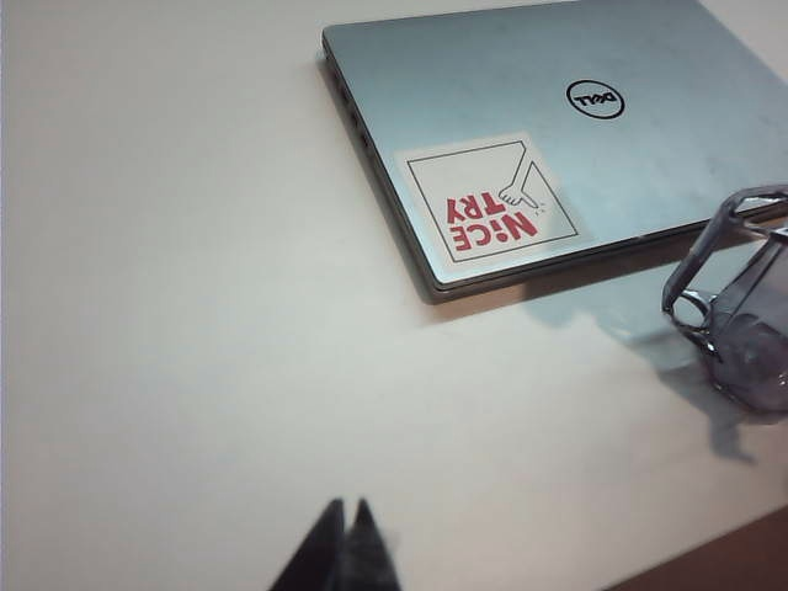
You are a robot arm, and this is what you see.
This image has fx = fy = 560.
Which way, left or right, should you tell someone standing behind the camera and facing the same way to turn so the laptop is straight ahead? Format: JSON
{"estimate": "right"}
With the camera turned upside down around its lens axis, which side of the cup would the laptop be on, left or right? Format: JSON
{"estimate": "right"}
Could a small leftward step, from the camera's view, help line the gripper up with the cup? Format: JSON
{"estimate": "no"}
